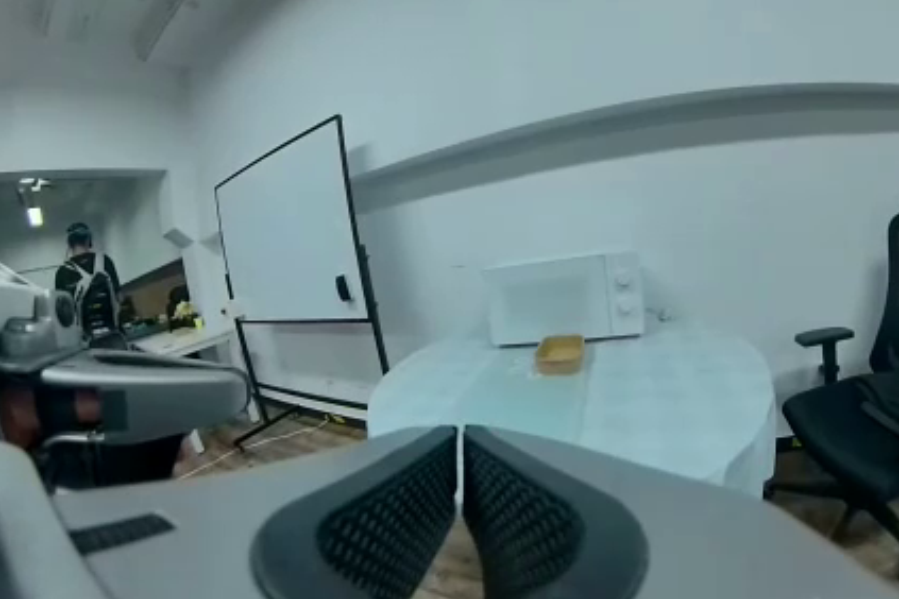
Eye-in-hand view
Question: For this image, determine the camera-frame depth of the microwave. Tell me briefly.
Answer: Close to 0.879 m.

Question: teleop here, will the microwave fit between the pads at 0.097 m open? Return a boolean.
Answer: false

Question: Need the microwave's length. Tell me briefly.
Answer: Somewhere around 0.451 m.

